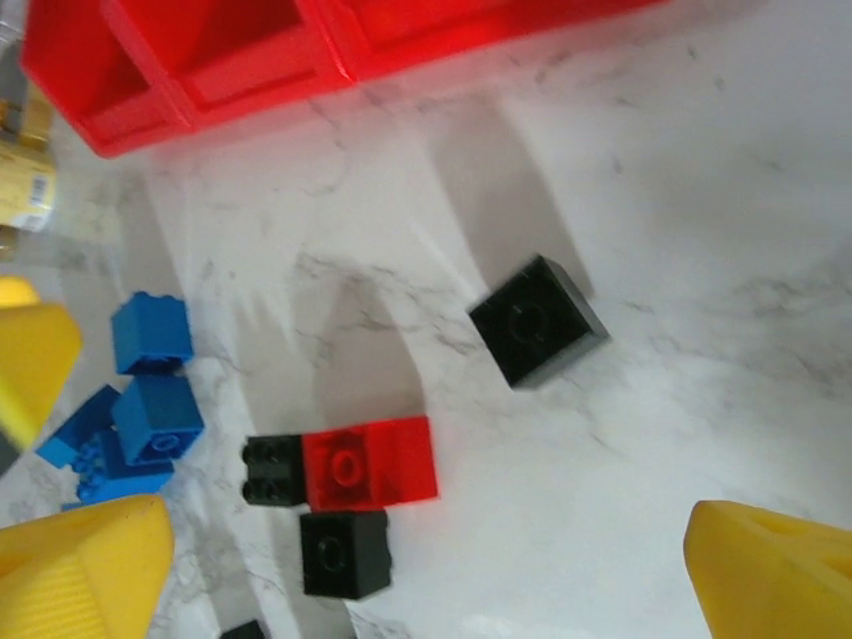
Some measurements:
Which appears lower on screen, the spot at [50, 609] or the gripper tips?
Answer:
The spot at [50, 609]
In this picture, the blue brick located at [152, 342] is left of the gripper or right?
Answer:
Left
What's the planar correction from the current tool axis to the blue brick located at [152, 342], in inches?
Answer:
Left 6.2 inches, down 2.4 inches
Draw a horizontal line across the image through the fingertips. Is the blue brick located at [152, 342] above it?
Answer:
Yes
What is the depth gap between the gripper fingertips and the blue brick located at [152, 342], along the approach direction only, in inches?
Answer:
7.6 inches
